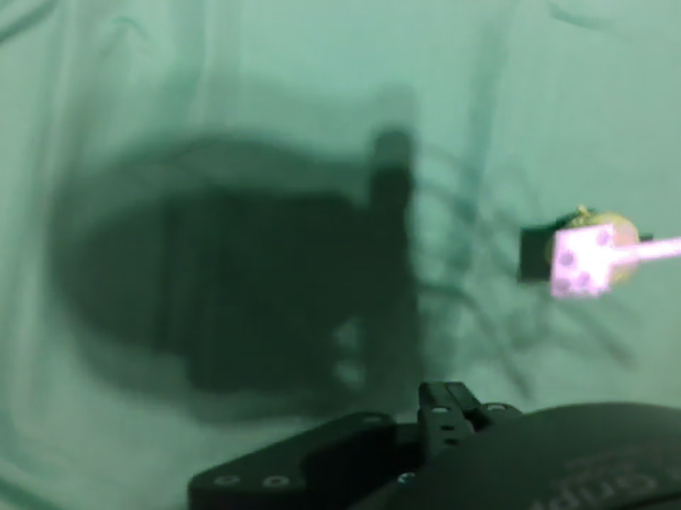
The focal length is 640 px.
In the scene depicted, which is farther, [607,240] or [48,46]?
[607,240]

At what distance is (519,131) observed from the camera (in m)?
0.413

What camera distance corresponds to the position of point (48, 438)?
1.367ft

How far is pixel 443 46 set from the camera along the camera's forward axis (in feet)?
1.274

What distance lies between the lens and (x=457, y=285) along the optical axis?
17.20 inches

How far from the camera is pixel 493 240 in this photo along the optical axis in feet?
1.417

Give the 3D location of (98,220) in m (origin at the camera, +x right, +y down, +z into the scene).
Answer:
(-0.144, -0.021, 0.382)

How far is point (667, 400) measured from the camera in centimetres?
49.5

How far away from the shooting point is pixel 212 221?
39.5cm

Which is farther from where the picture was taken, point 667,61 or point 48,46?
point 667,61

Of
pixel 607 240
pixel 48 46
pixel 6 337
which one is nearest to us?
pixel 48 46

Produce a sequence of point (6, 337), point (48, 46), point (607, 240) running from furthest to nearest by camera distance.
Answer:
point (607, 240)
point (6, 337)
point (48, 46)

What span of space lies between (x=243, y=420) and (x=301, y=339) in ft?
0.229

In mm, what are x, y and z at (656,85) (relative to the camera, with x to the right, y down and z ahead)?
(206, -110, 421)

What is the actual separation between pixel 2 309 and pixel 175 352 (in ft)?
0.345

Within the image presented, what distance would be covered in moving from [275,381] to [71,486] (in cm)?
15.2

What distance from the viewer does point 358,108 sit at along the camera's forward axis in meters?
0.390

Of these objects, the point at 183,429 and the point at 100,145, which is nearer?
the point at 100,145

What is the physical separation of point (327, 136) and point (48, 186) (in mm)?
165

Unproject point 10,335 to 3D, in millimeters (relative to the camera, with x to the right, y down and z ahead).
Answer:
(-201, 49, 393)

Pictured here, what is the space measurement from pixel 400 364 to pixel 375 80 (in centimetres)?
19.3

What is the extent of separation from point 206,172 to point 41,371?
0.164 metres

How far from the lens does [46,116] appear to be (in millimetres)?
359
